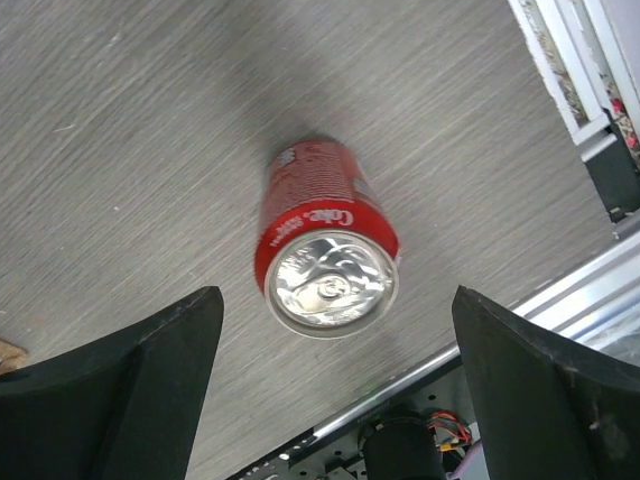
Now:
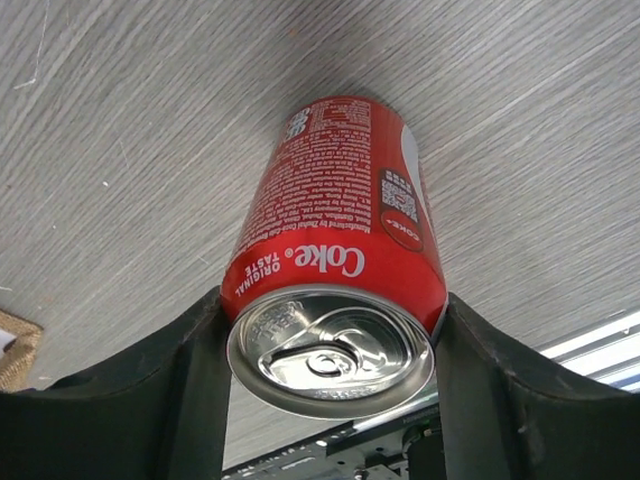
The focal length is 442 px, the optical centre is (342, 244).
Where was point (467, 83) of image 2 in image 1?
[393, 131]
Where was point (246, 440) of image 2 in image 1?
[212, 462]
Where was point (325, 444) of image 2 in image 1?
[287, 457]
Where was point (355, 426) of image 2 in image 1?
[315, 433]
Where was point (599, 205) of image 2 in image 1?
[488, 217]
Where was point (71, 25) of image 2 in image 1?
[111, 86]
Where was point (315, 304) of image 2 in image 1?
[321, 247]
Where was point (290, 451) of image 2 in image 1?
[254, 470]
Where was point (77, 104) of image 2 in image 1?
[104, 144]
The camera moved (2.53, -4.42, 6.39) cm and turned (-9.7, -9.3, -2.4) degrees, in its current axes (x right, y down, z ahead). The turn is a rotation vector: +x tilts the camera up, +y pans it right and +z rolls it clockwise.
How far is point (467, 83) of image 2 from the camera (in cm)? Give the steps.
In image 1: (393, 131)
Lens distortion: small
Without the rotation = (393, 131) rotated by (9.7, 9.3, 2.4) degrees = (480, 45)
Parallax in y = 45 - 83 = -38 px
Pixels from centre = 45 - 244 = -199 px
Depth = (focal length * move down - pixels from centre * move ahead) / parallax = (442 * (-4.42) - (-199) * 6.39) / (-38) = (-1953.64 - (-1271.61)) / (-38) = -682.03 / (-38) = 17.9 cm
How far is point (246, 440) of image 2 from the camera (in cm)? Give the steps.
In image 1: (212, 462)
Lens distortion: small
Without the rotation = (212, 462) rotated by (9.7, 9.3, 2.4) degrees = (286, 366)
Parallax in y = 366 - 440 = -74 px
Pixels from centre = 366 - 244 = 122 px
Depth = (focal length * move down - pixels from centre * move ahead) / parallax = (442 * (-4.42) - 122 * 6.39) / (-74) = (-1953.64 - 779.58) / (-74) = -2733.22 / (-74) = 36.9 cm
